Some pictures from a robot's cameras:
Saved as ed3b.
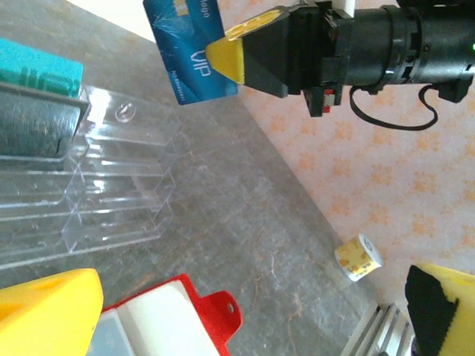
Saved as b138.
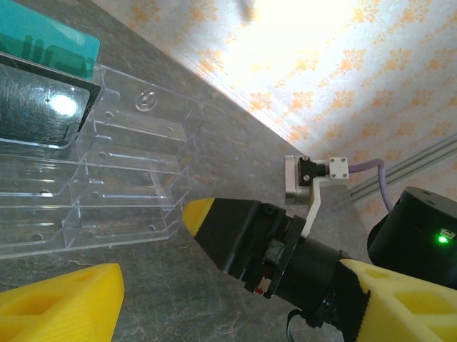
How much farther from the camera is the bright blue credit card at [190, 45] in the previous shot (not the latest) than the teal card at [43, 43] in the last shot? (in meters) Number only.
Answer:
0.078
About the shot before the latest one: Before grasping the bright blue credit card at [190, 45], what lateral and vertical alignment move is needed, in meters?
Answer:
left by 0.051 and up by 0.050
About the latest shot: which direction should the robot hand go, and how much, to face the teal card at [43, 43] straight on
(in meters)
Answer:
left by 0.110 and up by 0.069
